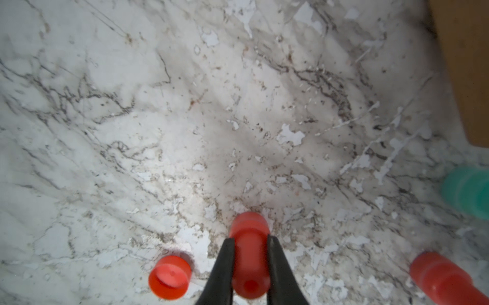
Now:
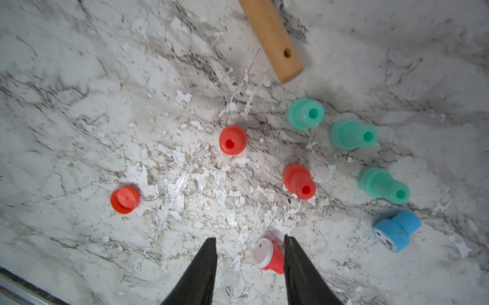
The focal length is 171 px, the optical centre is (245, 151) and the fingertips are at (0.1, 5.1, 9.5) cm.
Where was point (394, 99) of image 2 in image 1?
out of view
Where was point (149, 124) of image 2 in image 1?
[227, 170]
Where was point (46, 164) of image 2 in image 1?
[47, 208]
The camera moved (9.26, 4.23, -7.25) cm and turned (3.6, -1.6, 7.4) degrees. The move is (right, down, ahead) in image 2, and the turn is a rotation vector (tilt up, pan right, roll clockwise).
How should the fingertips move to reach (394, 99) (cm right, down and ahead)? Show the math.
Same point in image 1: out of view, so can't triangulate
Depth by eye: about 16.7 cm
Right of the camera: about 14.6 cm
Down from the camera: about -4.8 cm
From the fingertips = (right, down, depth) - fingertips = (14.6, -4.8, 16.7) - (0.1, 5.1, 9.5) = (14.5, -9.9, 7.2) cm
Would closing now pinch that exact spot? no
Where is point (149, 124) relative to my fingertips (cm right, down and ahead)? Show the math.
Same point in image 1: (227, 170)
Lens distortion: small
With the camera's turn undone = (227, 170) rotated by (-3.6, 1.6, -7.4) degrees = (235, 183)
Shift in x = 235 - 149 = 86 px
Pixels from centre = 235 - 245 = -10 px
Depth = (focal length * move right - pixels from centre * move ahead) / shift = (171 * 9.26 - (-10) * (-7.25)) / 86 = (1583.46 - 72.5) / 86 = 1510.96 / 86 = 17.6 cm
Right of the camera: about -9.9 cm
Down from the camera: about -2.6 cm
From the fingertips = (right, down, depth) - fingertips = (-9.9, -2.6, 17.6) - (0.1, 5.1, 9.5) = (-10.0, -7.7, 8.1) cm
Would closing now pinch that exact spot? no
